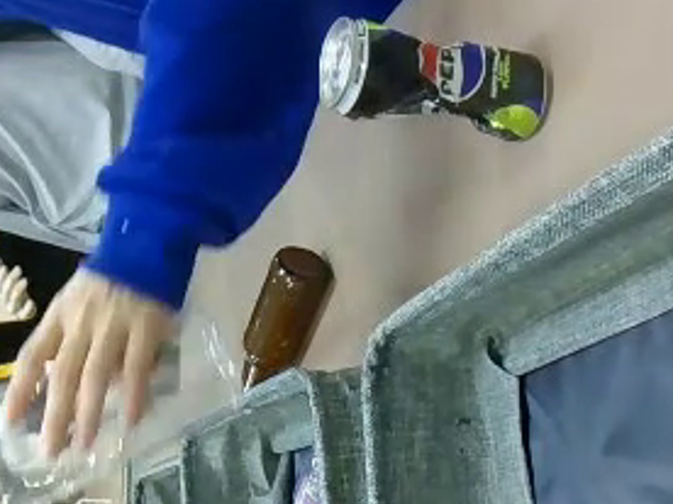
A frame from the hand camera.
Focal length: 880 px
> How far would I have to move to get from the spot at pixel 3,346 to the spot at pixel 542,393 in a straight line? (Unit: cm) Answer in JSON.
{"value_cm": 106.5}
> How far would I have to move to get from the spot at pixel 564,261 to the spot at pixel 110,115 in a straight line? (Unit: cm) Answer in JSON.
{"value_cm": 95.2}
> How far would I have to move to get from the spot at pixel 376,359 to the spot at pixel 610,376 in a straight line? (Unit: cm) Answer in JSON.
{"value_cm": 13.4}
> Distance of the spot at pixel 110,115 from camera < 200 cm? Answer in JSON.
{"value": true}
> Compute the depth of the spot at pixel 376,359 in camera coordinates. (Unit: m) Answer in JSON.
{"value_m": 0.495}
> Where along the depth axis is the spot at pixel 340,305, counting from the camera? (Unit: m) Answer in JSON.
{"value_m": 0.784}
